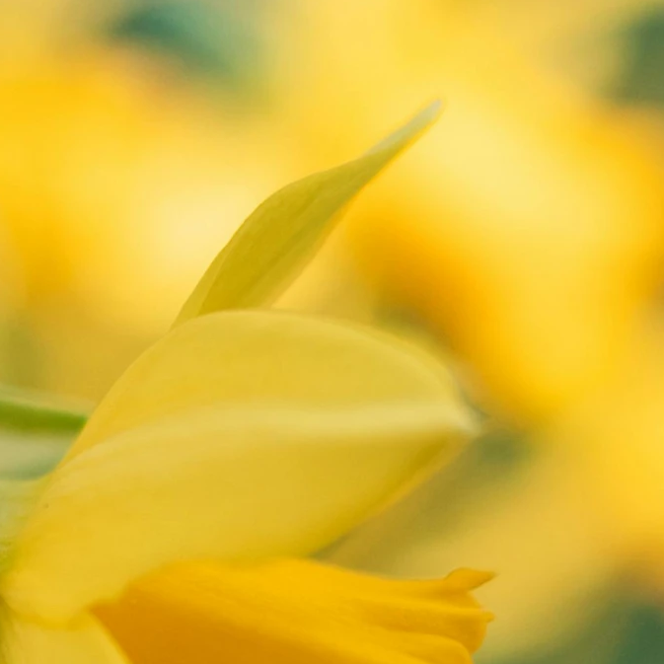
Edge to edge, the yellow petal at [236, 454] spans 14 mm.
The distance between the lens and the yellow petal at [236, 454] is 173 mm.
Between the yellow petal at [236, 454] and the yellow daffodil at [223, 643], the distance is 21 mm.
Measured along its longest side, the yellow petal at [236, 454] is about 26 mm.
